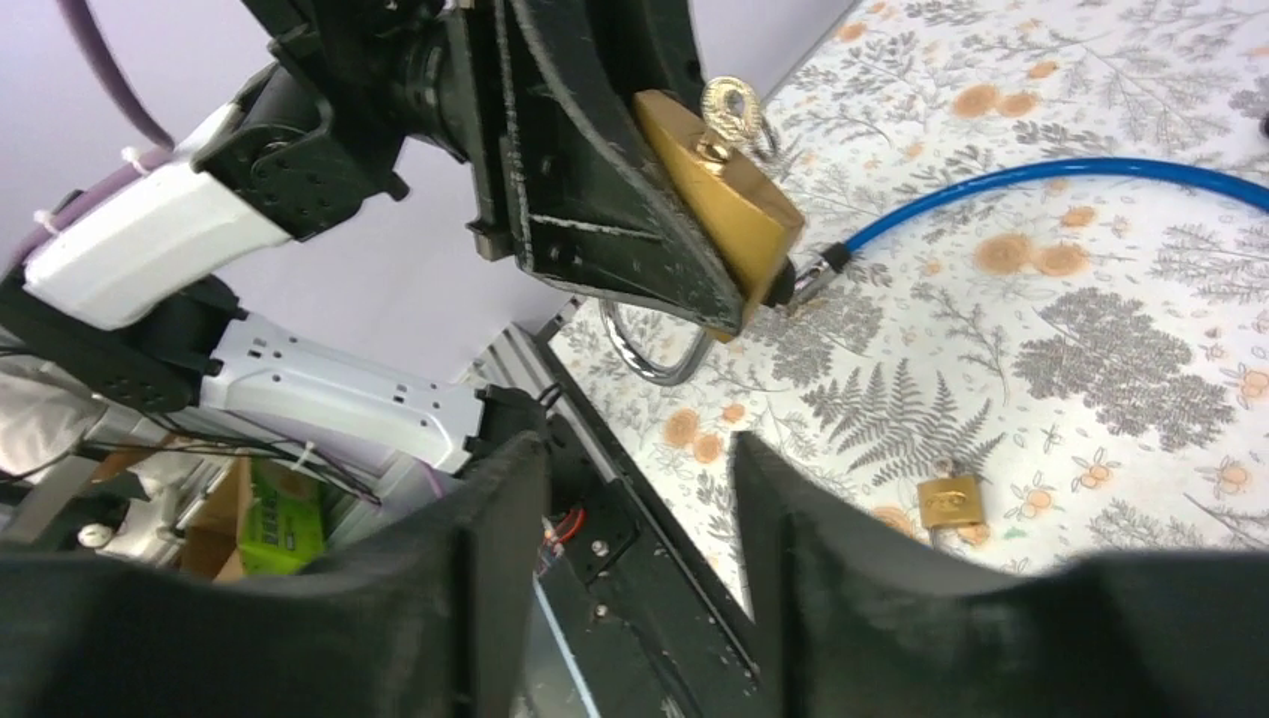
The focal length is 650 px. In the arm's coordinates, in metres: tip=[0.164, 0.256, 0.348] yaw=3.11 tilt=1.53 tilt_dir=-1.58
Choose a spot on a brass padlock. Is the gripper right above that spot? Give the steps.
Brass padlock: pixel (738, 202)
Spot straight below the gripper: (998, 687)
Gap right in the picture: about 0.032 m, after correcting for the viewing angle (in raw pixels, the point is left of the landing spot)
Gap up in the picture: about 0.067 m
Picture right, in the arm's axes = (cos(yaw), sin(yaw)) = (cos(3.11), sin(3.11)) = (-1.000, 0.032)
Picture up, in the arm's axes = (-sin(yaw), cos(yaw)) = (-0.032, -1.000)
Move = gap right * picture right + gap up * picture up = 0.032 * (-1.000, 0.032) + 0.067 * (-0.032, -1.000) = (-0.034, -0.066) m
Target = tip + move = (0.164, 0.256) + (-0.034, -0.066) = (0.130, 0.190) m
Length of the move = sqrt((-0.034)^2 + (-0.066)^2) = 0.074 m
Lined up (within 0.02 m)? 0.074 >= 0.02, so no
